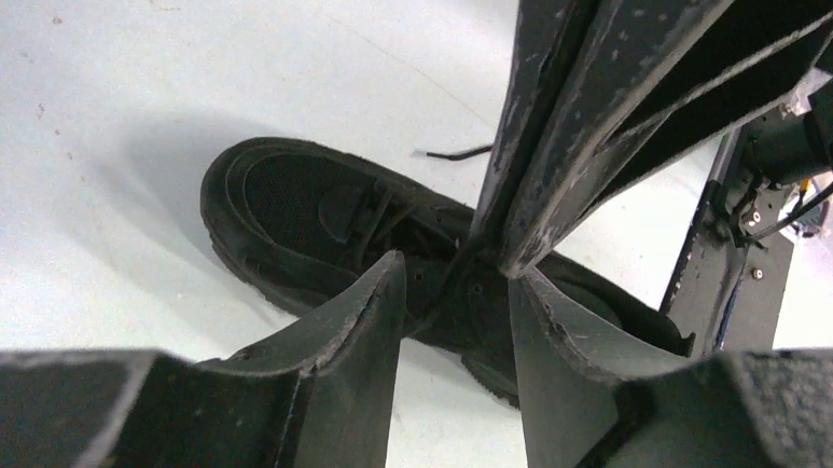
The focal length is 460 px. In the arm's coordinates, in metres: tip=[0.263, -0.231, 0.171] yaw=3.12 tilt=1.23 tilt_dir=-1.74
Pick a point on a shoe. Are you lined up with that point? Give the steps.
Shoe: pixel (307, 209)
Spot straight below the gripper: (452, 265)
Offset right in the picture ≈ -0.041 m
Offset up in the picture ≈ 0.043 m
Picture right, in the arm's axes = (cos(yaw), sin(yaw)) = (cos(3.12), sin(3.12)) = (-1.000, 0.022)
Picture up, in the arm's axes = (-sin(yaw), cos(yaw)) = (-0.022, -1.000)
Move = offset right × picture right + offset up × picture up = -0.041 × (-1.000, 0.022) + 0.043 × (-0.022, -1.000) = (0.040, -0.044) m
Goal = tip + move = (0.263, -0.231) + (0.040, -0.044) = (0.303, -0.275) m
Distance to move = √(0.040² + (-0.044)²) = 0.059 m
Lined up (within 0.02 m)? 0.059 ≥ 0.02, so no
